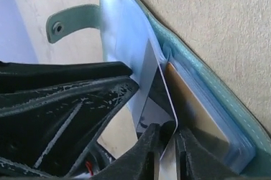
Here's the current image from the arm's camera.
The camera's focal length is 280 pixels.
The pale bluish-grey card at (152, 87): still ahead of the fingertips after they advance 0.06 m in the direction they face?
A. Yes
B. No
B
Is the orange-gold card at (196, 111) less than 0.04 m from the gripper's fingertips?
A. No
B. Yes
B
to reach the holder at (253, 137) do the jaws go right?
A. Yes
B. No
A
